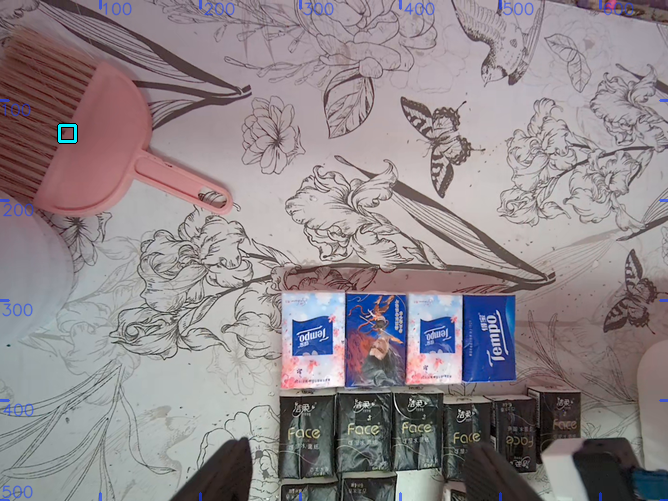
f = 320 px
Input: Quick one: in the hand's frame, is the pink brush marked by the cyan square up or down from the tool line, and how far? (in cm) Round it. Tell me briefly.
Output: Just 7 cm up.
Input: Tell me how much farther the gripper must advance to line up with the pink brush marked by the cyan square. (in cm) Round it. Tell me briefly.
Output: Close to 21 cm.
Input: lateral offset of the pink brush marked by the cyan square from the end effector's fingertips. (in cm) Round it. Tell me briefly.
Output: 23 cm left, roughly.
